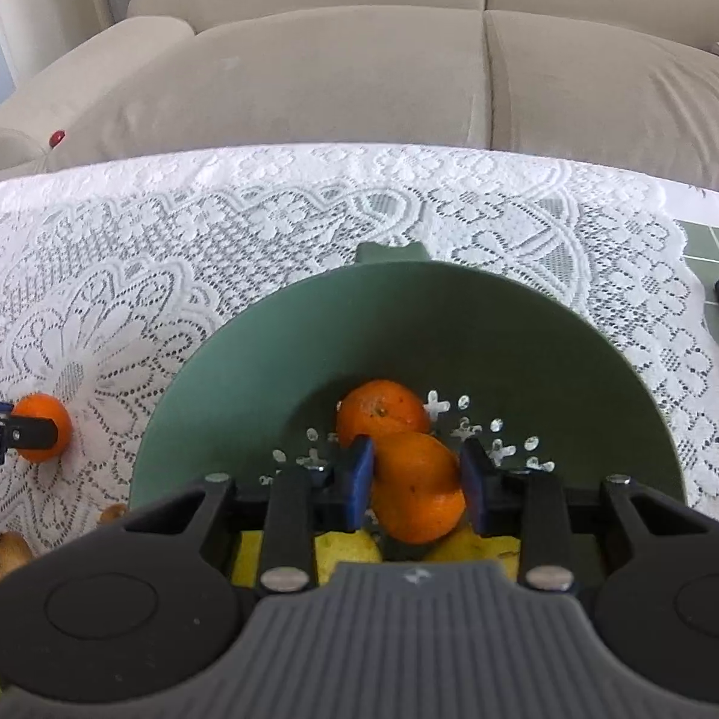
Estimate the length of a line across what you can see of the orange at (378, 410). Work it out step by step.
Real size ≈ 4.0 cm
Edges: (337, 419), (421, 402)
Size in pixels = √((421 - 337)² + (419 - 402)²) = 86 px
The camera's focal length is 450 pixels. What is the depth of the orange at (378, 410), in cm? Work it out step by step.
Depth = focal length × real size / size in pixels = 450 × 4.0 / 86 = 20.9 cm
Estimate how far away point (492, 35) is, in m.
0.645
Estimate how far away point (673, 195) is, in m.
0.368
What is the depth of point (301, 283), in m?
0.186
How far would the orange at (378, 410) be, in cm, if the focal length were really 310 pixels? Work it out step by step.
Depth = focal length × real size / size in pixels = 310 × 4.0 / 86 = 14.4 cm
